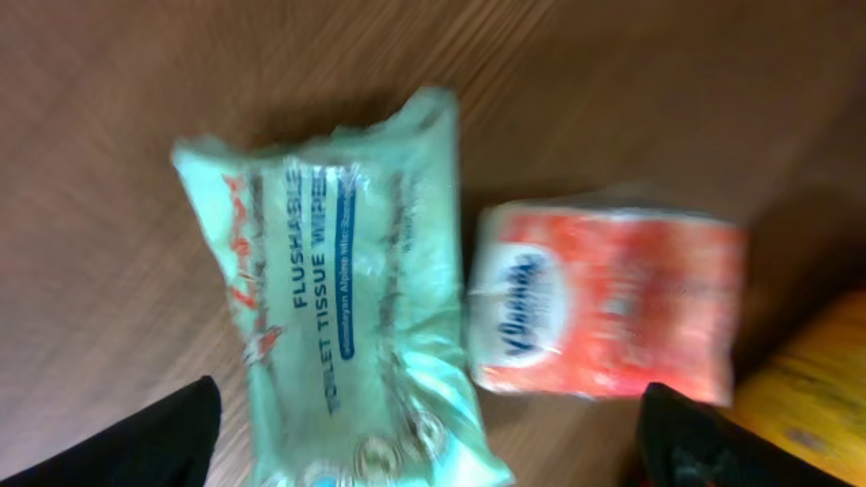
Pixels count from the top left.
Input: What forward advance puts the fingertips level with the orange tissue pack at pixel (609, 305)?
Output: 3.7 centimeters
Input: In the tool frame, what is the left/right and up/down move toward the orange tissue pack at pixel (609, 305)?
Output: Right: 5.2 centimeters, then up: 0.2 centimeters
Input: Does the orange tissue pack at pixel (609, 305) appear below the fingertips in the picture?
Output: No
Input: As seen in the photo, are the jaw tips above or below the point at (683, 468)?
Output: Above
